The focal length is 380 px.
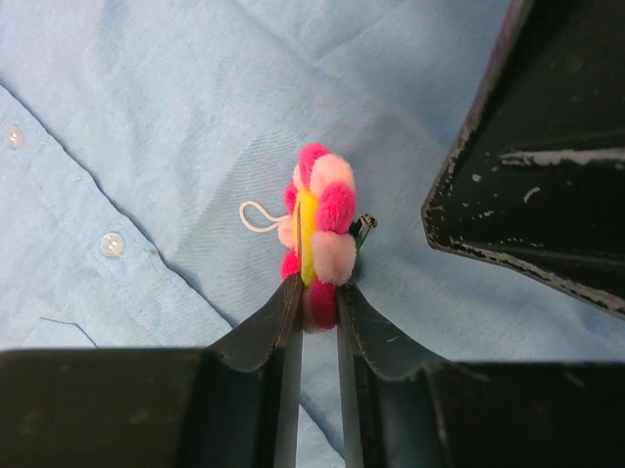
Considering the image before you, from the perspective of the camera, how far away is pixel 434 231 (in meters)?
0.101

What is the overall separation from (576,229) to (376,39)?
0.122 metres

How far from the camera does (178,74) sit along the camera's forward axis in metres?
0.179

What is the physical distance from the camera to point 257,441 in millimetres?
57

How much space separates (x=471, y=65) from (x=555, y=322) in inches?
4.08

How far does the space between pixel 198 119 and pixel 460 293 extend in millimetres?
137

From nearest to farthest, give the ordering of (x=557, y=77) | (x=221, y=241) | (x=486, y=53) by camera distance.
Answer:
(x=557, y=77) < (x=486, y=53) < (x=221, y=241)

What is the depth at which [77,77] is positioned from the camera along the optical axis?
0.634 feet

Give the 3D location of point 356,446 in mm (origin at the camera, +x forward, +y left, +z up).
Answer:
(67, -8, -38)

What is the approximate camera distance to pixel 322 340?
162 millimetres

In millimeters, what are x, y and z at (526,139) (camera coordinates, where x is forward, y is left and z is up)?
(69, -39, 17)

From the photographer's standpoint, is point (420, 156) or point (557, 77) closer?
point (557, 77)

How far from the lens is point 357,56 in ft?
0.522

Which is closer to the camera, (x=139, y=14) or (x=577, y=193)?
(x=577, y=193)

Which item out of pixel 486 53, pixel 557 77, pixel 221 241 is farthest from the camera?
pixel 221 241

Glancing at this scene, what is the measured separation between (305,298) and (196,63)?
0.124 metres

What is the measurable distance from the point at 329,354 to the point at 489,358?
0.207 feet

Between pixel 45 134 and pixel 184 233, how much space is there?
0.096 meters

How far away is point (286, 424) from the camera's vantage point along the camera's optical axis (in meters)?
0.071

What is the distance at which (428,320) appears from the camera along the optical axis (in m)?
0.152

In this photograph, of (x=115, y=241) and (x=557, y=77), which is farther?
(x=115, y=241)

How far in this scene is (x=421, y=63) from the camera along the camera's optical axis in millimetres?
153

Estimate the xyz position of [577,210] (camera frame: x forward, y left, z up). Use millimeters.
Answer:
(66, -46, 4)
